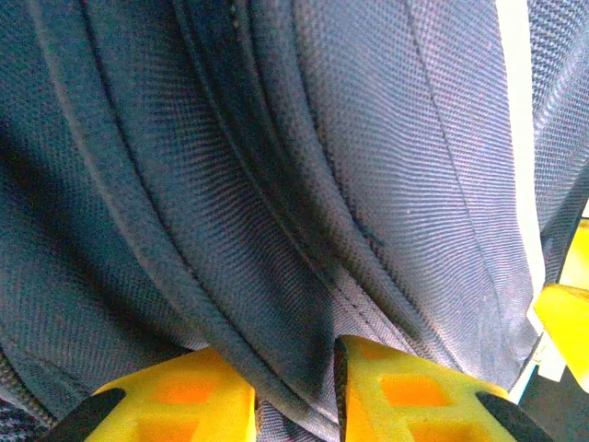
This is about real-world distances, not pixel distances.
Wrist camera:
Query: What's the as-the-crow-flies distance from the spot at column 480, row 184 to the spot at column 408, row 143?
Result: 3.4 centimetres
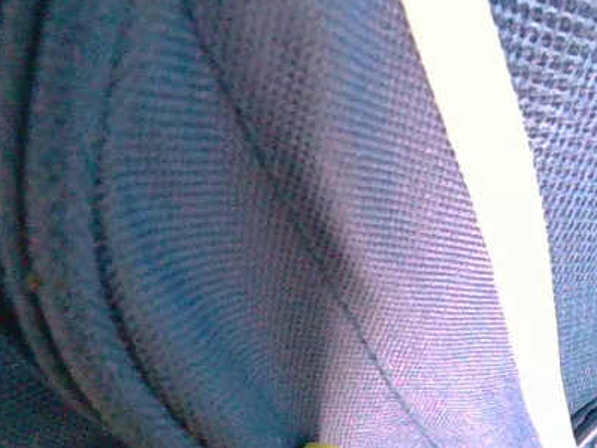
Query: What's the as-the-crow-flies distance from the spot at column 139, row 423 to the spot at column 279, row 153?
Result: 3.6 centimetres
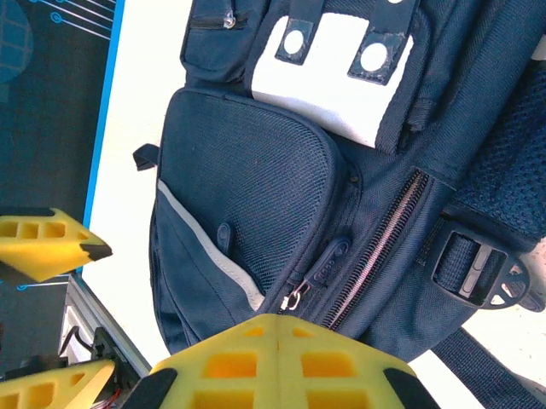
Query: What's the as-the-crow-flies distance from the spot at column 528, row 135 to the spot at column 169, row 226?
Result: 24.9 centimetres
